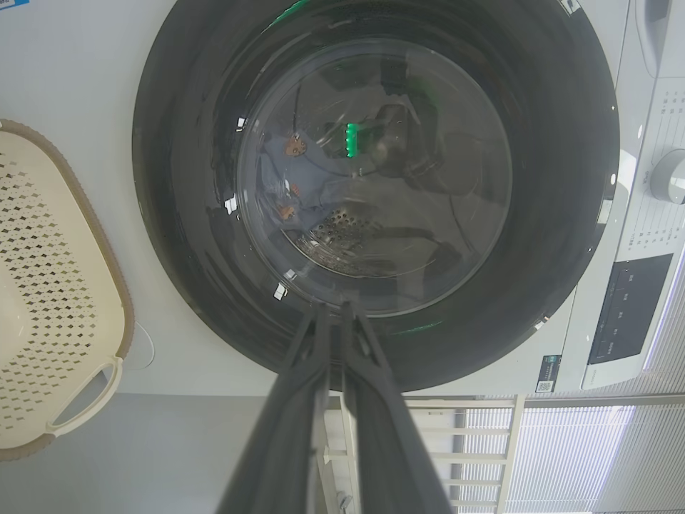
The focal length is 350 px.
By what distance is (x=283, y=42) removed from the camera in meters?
0.342

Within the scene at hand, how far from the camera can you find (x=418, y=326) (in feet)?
1.370

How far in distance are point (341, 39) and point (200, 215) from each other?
23.2cm

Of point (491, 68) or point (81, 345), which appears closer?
point (491, 68)

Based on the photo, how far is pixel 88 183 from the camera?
1.360 feet

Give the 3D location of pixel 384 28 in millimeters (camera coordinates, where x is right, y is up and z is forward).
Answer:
(41, 222, 343)

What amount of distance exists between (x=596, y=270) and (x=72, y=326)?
0.667 metres

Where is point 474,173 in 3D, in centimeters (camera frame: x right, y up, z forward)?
(14.3, 9.0, 37.6)

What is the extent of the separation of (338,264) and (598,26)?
357mm

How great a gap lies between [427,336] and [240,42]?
0.367 metres

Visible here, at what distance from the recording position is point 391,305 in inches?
16.93

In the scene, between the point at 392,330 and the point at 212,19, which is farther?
the point at 392,330

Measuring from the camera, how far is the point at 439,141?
1.242 ft

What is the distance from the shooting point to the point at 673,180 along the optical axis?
35.8cm

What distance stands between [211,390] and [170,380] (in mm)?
65

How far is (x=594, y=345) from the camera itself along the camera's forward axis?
1.466 ft

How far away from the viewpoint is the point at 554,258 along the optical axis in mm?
360

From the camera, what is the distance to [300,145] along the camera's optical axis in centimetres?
39.5

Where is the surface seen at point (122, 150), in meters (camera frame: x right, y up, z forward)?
(-0.250, 0.122, 0.398)

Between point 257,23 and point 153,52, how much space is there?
0.338 feet
